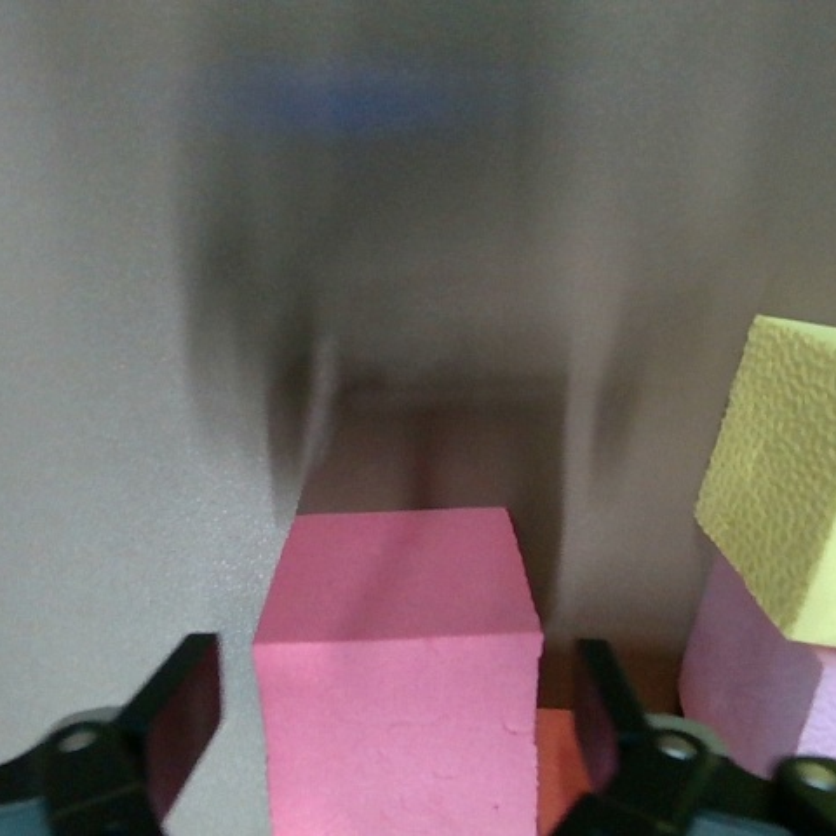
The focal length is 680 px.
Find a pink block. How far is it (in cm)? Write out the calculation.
Position in the image: (397, 643)
Opposite edges: (258, 672), (535, 672)
Span in the image = 535 - 258 = 277 px
Actual span ≈ 5.4 cm
Distance from the camera = focal length · actual span / span in the image = 680 · 5.4 / 277 = 13.3 cm
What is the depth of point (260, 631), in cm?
13.4
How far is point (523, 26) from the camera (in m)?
0.15
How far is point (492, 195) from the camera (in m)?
0.16
